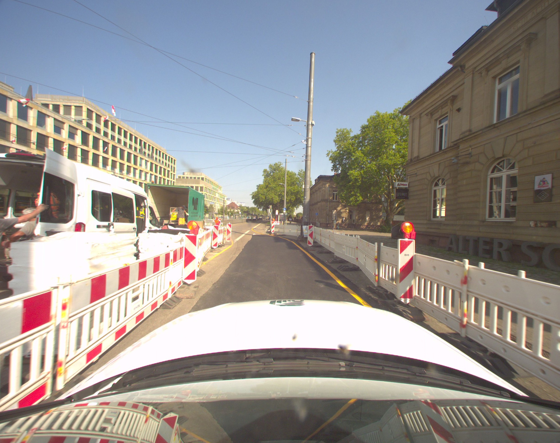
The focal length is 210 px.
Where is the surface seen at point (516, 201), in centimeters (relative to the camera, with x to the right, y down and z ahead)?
(940, -75, 846)

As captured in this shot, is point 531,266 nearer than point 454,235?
Yes

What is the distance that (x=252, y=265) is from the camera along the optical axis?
729cm

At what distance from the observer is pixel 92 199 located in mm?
4825

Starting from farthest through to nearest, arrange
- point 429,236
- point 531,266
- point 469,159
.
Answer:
point 429,236 > point 469,159 > point 531,266

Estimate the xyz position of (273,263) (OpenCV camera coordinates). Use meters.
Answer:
(-0.38, 1.51, 7.50)

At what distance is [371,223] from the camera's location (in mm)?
44030

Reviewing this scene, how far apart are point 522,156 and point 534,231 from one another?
2.93 meters

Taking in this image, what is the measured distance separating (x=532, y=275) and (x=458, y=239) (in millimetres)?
4410

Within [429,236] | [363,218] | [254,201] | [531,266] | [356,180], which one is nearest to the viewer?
[531,266]

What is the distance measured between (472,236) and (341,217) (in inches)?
1340

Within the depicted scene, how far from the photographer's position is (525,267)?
7.55 metres

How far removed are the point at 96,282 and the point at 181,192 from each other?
62.0ft

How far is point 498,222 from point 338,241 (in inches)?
285

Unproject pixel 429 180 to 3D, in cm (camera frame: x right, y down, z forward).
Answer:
(973, -262, 1397)

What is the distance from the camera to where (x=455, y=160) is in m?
12.0

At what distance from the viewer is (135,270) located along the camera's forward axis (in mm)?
2855

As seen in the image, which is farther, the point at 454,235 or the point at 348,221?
the point at 348,221

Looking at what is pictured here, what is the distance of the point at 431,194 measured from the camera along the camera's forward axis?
14027 millimetres

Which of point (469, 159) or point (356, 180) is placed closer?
point (469, 159)

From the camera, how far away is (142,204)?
766 centimetres

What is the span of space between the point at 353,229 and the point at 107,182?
35.9 meters

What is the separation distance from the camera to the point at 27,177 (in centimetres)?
491
